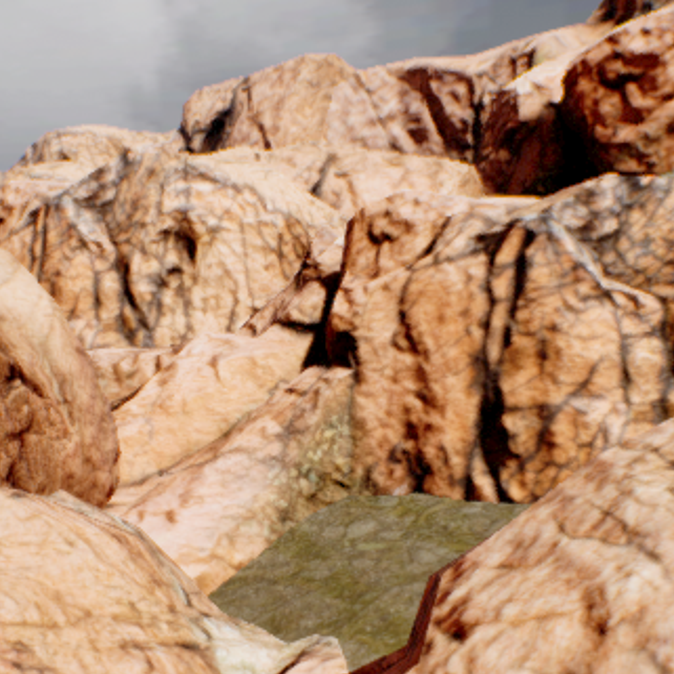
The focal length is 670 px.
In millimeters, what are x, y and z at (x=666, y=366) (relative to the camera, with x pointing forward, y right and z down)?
(16912, 7748, 864)

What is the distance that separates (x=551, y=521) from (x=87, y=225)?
1472 inches

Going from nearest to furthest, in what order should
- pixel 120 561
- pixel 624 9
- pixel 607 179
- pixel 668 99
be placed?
pixel 120 561, pixel 607 179, pixel 668 99, pixel 624 9

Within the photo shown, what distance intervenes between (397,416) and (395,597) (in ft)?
24.0

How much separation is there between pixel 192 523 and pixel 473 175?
145 ft

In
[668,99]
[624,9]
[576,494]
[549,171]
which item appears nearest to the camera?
[576,494]

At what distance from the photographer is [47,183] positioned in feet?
144

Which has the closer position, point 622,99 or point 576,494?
point 576,494

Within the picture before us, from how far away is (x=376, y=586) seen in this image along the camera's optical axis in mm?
13590

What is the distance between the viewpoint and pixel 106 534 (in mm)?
12010

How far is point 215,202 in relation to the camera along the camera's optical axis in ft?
120

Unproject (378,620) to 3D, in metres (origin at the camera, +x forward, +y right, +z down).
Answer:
(12.15, 0.80, 5.41)

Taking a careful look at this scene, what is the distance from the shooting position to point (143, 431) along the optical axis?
21.1 m

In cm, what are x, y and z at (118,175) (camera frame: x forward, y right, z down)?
(3963, -1254, -882)

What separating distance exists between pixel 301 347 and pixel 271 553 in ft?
31.2

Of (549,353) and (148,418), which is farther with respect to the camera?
(148,418)

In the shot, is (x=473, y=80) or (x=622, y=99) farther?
(x=473, y=80)

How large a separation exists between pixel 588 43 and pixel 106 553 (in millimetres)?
79274

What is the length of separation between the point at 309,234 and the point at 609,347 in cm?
2303

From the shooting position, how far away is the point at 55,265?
36303mm

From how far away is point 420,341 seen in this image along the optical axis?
20.1 meters

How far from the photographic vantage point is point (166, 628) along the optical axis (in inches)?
415

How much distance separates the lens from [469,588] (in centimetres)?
353
